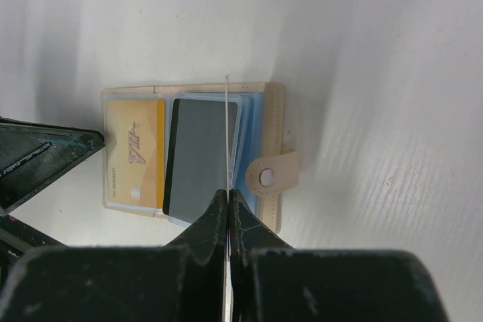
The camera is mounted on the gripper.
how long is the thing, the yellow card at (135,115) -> 0.087 m
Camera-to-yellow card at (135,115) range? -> 0.230 m
